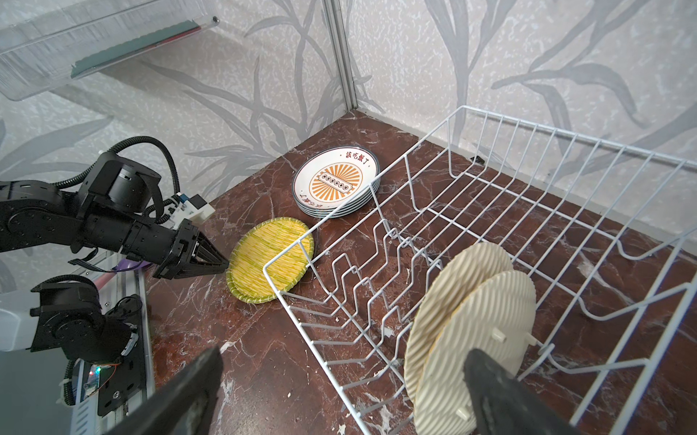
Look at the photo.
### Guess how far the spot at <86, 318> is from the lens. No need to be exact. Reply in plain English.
The spot at <86, 318> appears at a camera distance of 36 cm.

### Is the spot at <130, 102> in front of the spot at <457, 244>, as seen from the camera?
nope

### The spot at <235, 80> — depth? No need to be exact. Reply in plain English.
From the viewpoint of this photo, the spot at <235, 80> is 63 cm away.

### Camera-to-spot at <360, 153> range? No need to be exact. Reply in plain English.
Looking through the camera, the spot at <360, 153> is about 58 cm away.

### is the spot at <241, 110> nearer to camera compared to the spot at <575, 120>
nope

